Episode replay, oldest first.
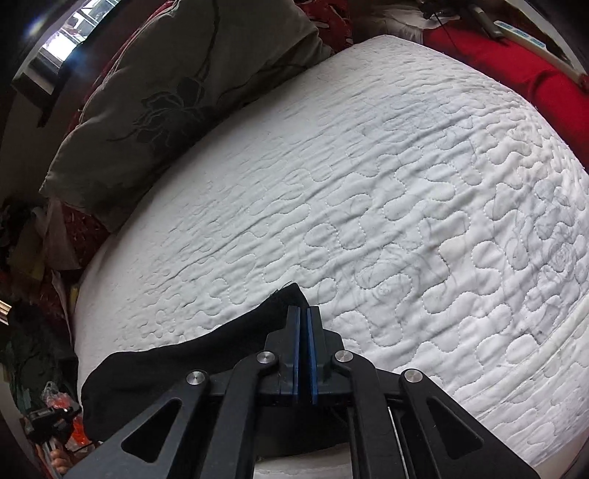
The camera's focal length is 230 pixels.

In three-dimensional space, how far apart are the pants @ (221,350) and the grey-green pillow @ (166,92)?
About 14.5 in.
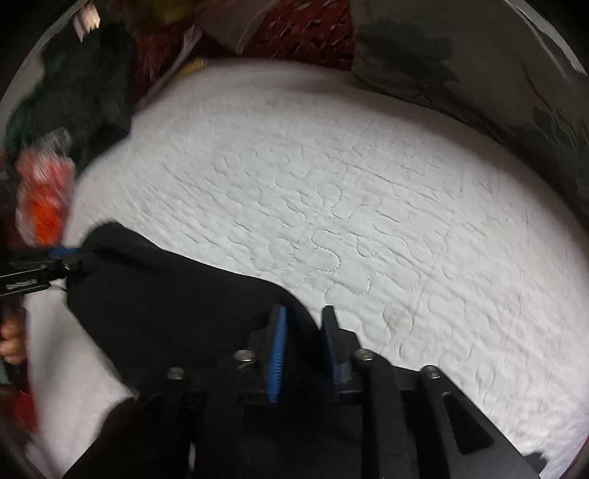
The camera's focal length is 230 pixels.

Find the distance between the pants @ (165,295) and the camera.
About 5.4 in.
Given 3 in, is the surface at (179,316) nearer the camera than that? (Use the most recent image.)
No.
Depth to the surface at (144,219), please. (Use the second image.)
About 7.9 in.
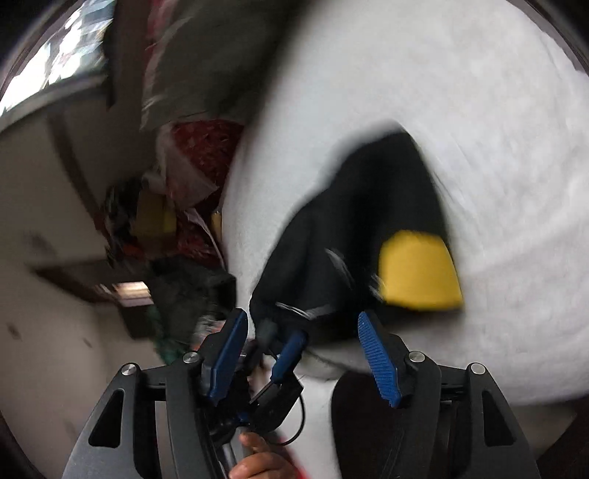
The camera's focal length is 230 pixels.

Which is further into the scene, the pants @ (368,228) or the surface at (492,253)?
The pants @ (368,228).
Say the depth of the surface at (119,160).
About 28.7 in.
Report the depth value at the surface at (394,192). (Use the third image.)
About 5.0 in.
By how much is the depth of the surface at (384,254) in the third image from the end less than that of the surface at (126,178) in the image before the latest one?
4.3 in.
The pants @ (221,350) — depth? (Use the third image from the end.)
About 6.1 in.
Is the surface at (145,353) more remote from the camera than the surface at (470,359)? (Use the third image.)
Yes.
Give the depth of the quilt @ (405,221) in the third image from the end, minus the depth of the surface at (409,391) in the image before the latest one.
2.6 in.
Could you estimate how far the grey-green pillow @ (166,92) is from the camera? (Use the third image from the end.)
About 9.5 in.
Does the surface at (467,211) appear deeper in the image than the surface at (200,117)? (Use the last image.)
No.
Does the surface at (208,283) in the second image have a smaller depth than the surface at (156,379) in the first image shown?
Yes.
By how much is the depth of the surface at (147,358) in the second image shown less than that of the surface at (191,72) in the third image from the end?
4.7 in.
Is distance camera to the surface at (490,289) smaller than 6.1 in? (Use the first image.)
Yes.
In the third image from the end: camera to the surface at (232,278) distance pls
About 7.0 in.
